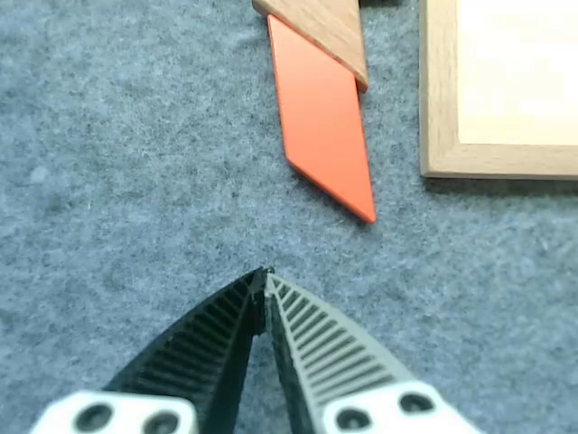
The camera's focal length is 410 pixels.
Query: Need depth of the orange parallelogram at (325, 127) from the camera.
Result: 0.128 metres
Query: Please report the distance between the lens and pixel (535, 287).
Result: 0.133 metres
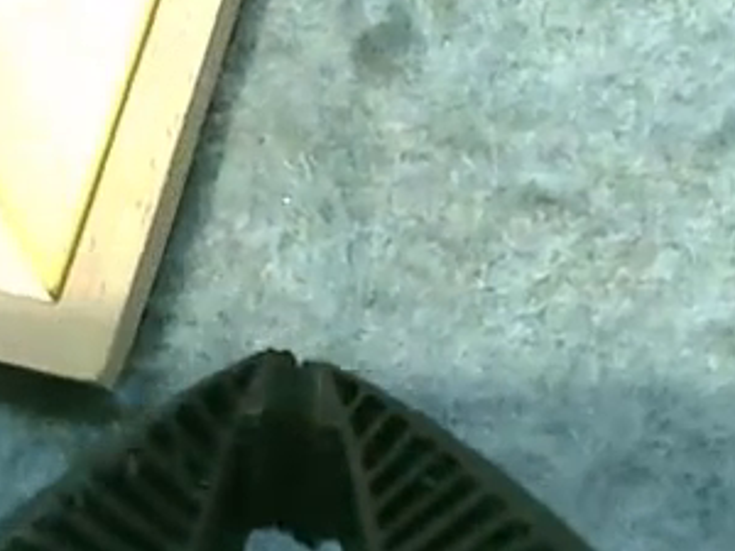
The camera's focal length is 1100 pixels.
Query: Need depth of the tray at (192, 108) from the camera.
Result: 0.159 metres
Query: Please report the distance between the lens and pixel (113, 89).
Result: 0.158 metres
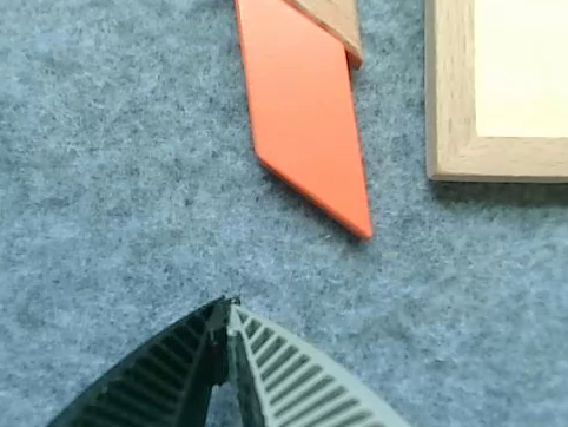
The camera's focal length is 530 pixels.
Query: Need depth of the orange parallelogram at (305, 94) from the camera.
Result: 0.130 metres
Query: Please report the distance between the lens and pixel (146, 244).
Result: 0.134 metres
